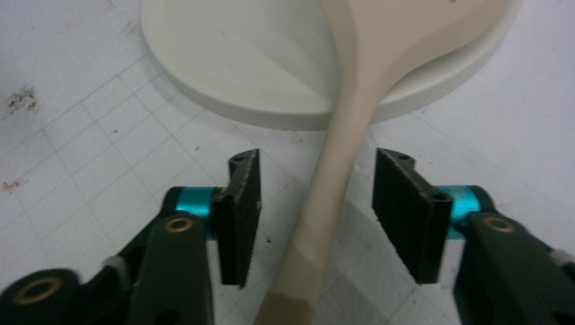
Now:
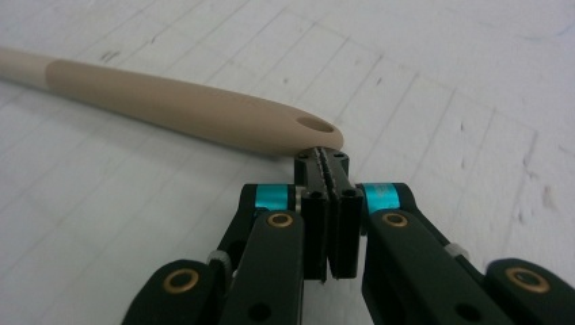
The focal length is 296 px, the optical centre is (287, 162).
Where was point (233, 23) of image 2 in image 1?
out of view
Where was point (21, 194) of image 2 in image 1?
out of view
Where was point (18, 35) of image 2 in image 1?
out of view
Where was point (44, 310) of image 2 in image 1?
out of view
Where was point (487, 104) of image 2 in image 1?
out of view
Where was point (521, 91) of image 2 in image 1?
out of view
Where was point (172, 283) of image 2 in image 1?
on the gripper
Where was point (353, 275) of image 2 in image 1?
on the gripper
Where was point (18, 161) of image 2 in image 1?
out of view
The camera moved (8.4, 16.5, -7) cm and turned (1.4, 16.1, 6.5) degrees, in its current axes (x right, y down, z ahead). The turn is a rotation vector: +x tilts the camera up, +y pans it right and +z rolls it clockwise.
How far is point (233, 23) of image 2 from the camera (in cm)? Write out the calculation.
Match in image 1: out of view, so can't triangulate
Estimated depth: about 15.2 cm
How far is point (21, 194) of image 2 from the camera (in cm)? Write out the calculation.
Match in image 1: out of view, so can't triangulate
Estimated depth: about 10.5 cm
